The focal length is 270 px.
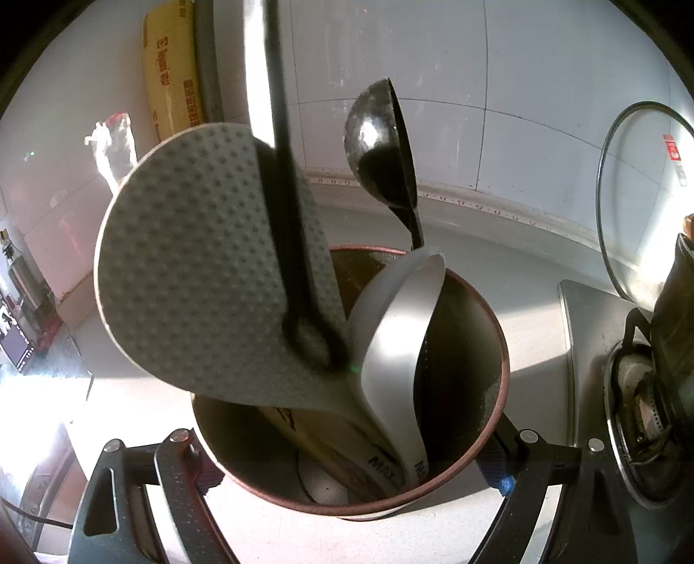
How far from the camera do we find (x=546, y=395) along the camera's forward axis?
7.08 inches

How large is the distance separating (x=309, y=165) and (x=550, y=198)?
38.0 cm

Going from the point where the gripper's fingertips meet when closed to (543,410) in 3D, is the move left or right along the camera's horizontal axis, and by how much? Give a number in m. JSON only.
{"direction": "right", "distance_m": 0.162}

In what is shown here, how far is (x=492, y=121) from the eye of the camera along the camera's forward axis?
24.3 cm

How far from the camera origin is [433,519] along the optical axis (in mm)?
128

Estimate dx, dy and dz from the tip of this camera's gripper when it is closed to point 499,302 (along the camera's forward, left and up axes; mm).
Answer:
(133, -160, 38)

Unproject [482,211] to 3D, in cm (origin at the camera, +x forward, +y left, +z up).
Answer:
(32.1, -17.9, 12.6)

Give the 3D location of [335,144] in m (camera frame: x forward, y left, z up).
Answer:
(0.363, 0.026, 0.247)

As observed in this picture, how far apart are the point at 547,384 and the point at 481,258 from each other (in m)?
0.186

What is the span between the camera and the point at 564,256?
289 mm

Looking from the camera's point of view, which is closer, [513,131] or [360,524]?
[360,524]

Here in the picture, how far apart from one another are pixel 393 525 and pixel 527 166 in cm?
40.1

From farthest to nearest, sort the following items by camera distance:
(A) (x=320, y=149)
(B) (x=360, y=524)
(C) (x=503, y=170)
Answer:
(A) (x=320, y=149)
(C) (x=503, y=170)
(B) (x=360, y=524)

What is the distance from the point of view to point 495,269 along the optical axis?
11.88 inches

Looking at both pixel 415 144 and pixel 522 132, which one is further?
pixel 415 144

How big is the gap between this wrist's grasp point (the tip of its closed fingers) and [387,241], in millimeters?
269

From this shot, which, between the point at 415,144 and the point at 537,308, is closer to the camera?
the point at 537,308

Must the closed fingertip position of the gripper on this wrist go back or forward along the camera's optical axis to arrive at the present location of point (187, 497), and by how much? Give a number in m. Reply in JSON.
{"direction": "back", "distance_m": 0.082}

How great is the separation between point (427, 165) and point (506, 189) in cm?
11.6

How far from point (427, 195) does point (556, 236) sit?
200 mm

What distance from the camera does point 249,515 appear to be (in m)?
0.134

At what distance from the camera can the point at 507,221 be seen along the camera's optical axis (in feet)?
1.021

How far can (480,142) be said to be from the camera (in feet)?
0.888

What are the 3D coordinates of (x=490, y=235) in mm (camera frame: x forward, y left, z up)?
(333, -195, 96)

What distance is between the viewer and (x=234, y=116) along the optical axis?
1.266 ft

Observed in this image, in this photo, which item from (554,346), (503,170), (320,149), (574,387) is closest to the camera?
(574,387)

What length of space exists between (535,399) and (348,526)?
17.9cm
